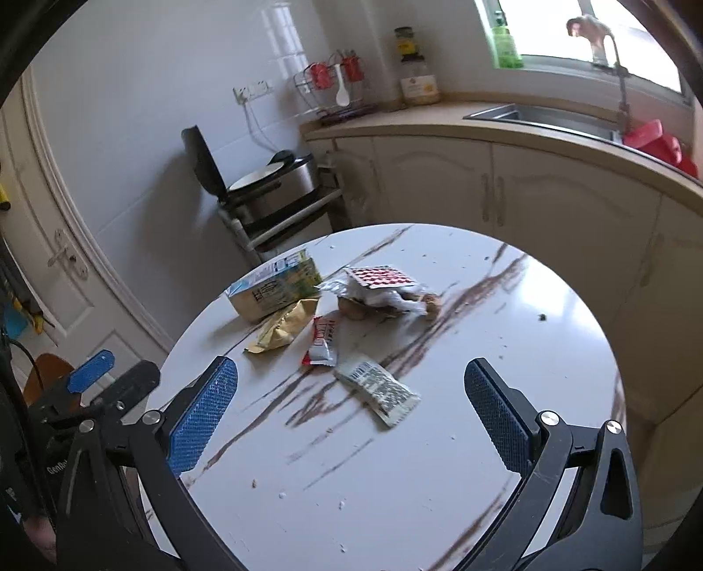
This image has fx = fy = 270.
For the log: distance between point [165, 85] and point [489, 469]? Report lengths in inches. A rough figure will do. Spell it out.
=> Fifty-three inches.
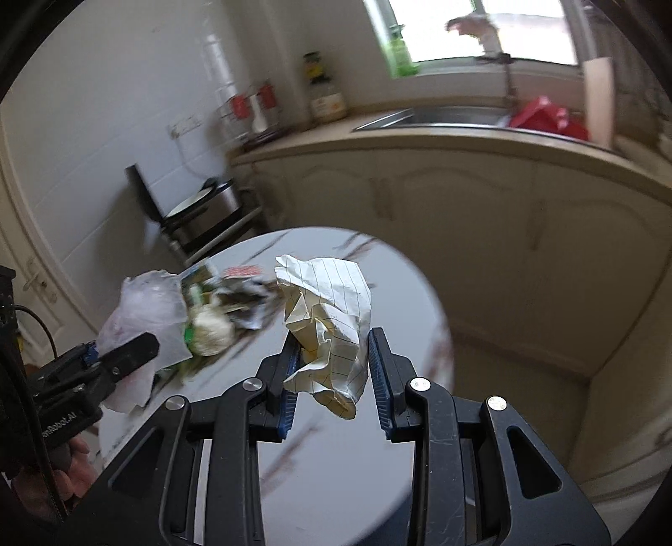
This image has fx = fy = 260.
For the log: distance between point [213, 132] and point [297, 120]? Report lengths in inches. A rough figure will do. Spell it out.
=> Eighteen inches.
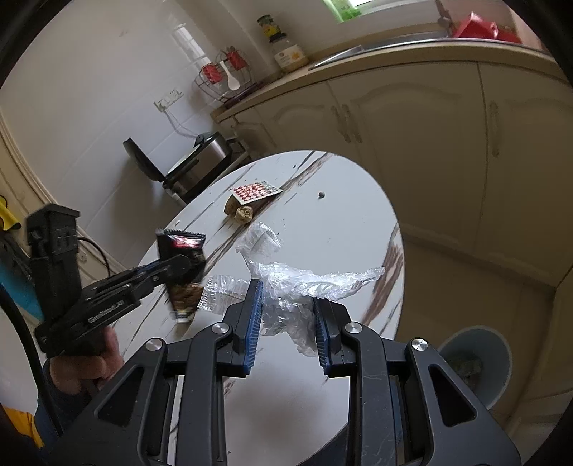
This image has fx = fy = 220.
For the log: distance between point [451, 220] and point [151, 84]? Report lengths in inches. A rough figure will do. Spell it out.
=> Sixty-four inches.
